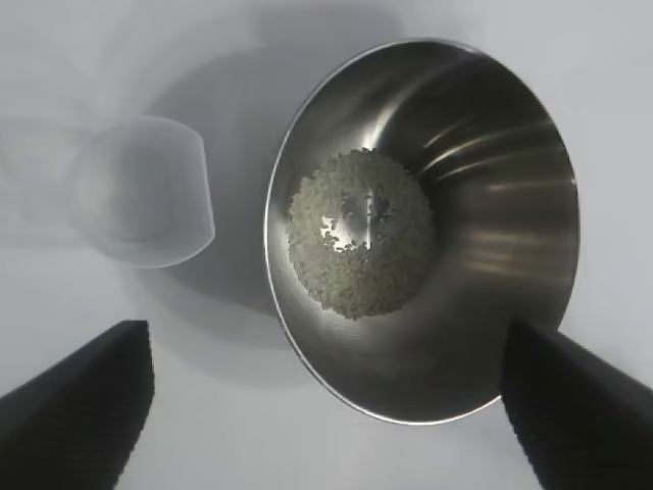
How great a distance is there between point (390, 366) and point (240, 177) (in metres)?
0.156

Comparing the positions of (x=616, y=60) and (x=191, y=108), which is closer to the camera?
(x=191, y=108)

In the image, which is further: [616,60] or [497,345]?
[616,60]

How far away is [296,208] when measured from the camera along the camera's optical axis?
34.1 centimetres

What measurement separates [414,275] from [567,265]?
0.102 meters

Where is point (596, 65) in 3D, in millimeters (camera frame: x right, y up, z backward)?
(223, 141, -451)

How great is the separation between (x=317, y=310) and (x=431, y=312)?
7.6 centimetres

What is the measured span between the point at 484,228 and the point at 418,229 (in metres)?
0.047

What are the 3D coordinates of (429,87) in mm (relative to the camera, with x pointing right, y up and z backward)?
(55, 83, -302)

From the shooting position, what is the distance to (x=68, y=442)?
0.086 metres

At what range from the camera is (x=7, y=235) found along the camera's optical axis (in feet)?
0.973

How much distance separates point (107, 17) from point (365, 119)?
16.7 centimetres

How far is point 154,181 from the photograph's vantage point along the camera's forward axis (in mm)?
327

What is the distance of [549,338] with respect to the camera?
107mm

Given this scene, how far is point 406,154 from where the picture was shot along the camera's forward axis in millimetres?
358

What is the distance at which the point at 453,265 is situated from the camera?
0.359 meters

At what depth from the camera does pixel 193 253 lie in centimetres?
33.7

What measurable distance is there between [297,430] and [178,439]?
0.078m

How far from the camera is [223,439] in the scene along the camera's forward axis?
34.2 cm

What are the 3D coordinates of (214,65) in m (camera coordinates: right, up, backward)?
(-0.077, 0.108, -0.344)
